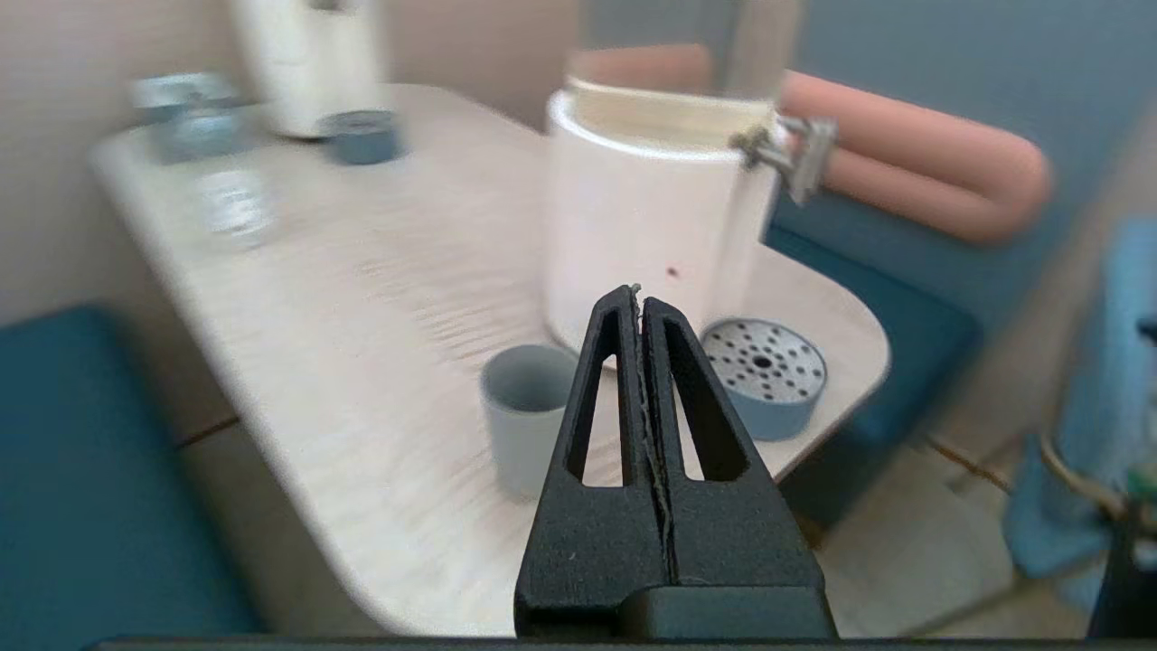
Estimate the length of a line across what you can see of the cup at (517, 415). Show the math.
Actual size ~ 12.4 cm
Opposite edges: (500, 485), (535, 345)
Size in the image = sqrt((535 - 500)**2 + (485 - 345)**2) = 144 px
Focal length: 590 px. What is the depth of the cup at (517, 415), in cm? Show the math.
Distance = focal length * actual size / size in the image = 590 * 12.4 / 144 = 50.8 cm
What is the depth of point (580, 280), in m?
0.57
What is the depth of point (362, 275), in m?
0.76
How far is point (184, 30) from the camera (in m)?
1.04
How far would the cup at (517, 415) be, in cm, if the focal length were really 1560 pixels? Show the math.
Distance = focal length * actual size / size in the image = 1560 * 12.4 / 144 = 134.3 cm
